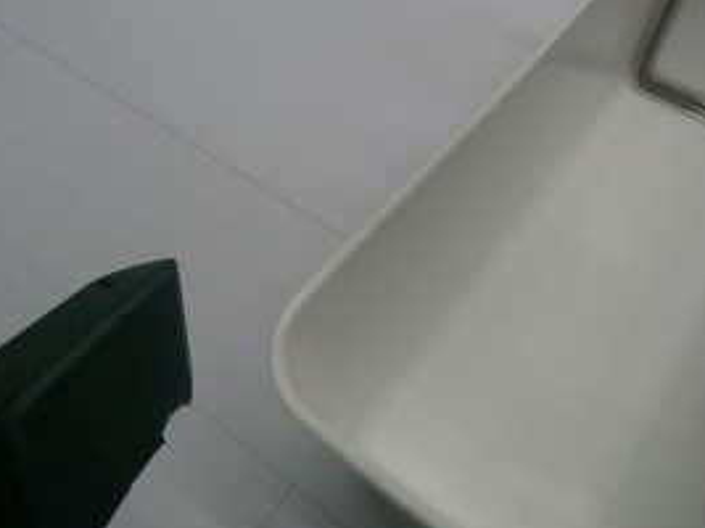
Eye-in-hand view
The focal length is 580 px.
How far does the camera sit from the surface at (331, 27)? 34.4 centimetres
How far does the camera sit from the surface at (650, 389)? 20.9 centimetres
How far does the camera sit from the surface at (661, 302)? 22.4 centimetres
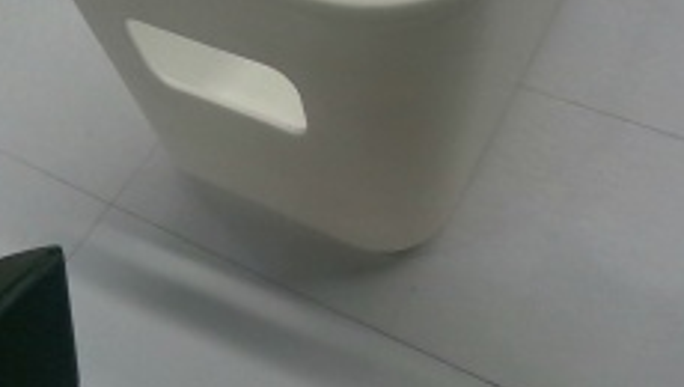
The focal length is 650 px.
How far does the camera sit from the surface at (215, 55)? 21.4 centimetres
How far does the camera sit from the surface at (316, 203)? 16.2 centimetres
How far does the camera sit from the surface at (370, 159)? 13.2 centimetres
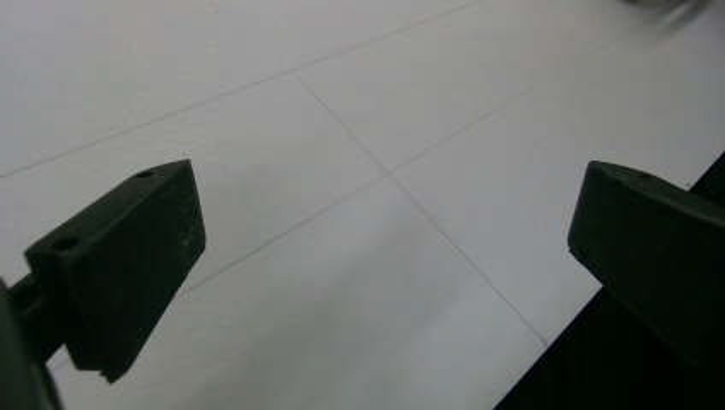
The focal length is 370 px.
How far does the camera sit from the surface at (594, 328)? 16.9 centimetres
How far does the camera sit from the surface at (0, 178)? 16.3 centimetres
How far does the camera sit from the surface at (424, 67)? 24.6 centimetres
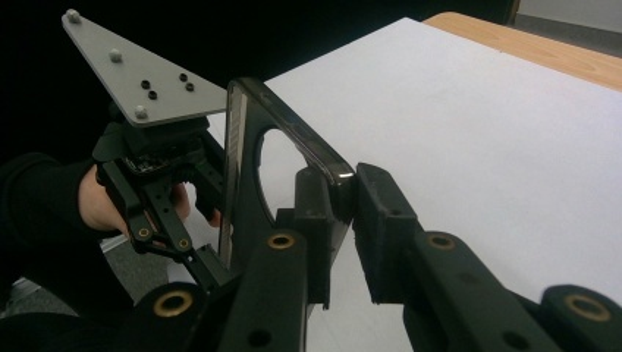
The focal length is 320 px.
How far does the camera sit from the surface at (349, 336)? 23.6 centimetres
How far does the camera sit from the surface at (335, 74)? 49.5 centimetres
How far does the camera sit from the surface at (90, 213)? 23.2 centimetres
